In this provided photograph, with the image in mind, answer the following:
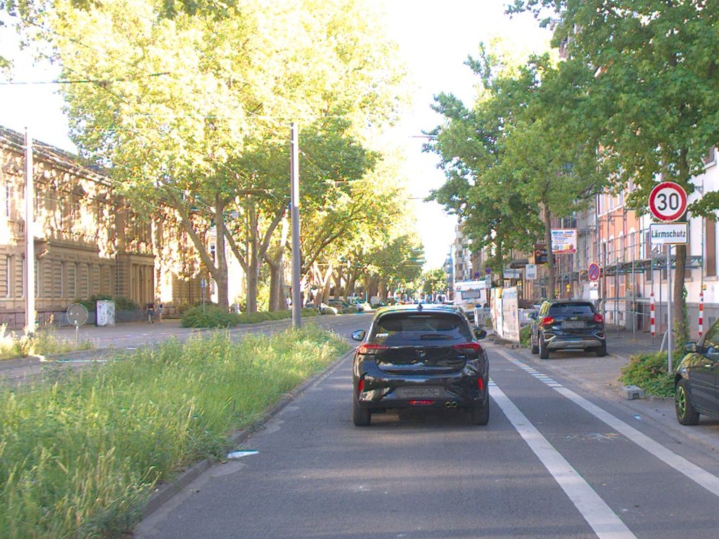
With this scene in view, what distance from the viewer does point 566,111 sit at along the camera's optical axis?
15656 mm

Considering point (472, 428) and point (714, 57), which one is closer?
point (472, 428)

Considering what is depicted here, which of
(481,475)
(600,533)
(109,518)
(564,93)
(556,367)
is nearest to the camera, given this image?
(109,518)

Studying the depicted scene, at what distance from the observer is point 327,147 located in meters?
64.3

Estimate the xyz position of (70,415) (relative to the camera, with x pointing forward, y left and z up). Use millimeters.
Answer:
(7922, 2184, -1061)

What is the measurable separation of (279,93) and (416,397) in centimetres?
5577

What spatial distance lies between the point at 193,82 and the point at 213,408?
51281mm

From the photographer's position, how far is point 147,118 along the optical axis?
60.3m

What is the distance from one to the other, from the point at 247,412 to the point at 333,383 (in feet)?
22.3

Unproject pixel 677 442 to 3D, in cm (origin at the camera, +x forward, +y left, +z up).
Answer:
(1096, -349, -181)

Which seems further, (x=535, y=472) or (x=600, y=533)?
(x=535, y=472)

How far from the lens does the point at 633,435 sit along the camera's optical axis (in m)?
11.5

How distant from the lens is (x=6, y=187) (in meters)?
60.8

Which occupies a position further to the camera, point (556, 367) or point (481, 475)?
point (556, 367)

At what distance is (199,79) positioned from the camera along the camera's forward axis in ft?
198

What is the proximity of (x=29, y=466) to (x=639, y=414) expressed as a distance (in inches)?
372

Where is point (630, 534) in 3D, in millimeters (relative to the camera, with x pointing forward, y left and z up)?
(6544, -1783, -1660)

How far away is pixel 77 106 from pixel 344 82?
55.3 feet

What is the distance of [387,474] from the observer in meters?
8.97

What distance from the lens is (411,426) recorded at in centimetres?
1250

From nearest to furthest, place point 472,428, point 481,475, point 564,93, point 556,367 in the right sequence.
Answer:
point 481,475, point 472,428, point 564,93, point 556,367

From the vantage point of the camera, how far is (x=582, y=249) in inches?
2155

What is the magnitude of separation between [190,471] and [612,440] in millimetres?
4812
